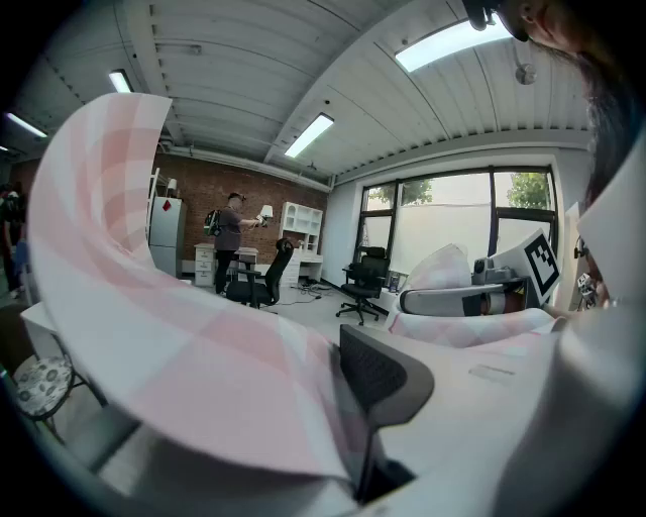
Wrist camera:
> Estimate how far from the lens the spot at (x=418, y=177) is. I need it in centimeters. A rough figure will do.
239
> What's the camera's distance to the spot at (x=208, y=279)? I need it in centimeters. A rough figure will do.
249
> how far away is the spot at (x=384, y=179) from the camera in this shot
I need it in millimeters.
2905
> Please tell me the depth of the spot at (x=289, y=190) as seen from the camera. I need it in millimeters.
3666
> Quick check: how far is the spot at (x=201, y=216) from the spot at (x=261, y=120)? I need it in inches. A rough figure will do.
89
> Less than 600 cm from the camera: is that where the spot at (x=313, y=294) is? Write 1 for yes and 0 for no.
1
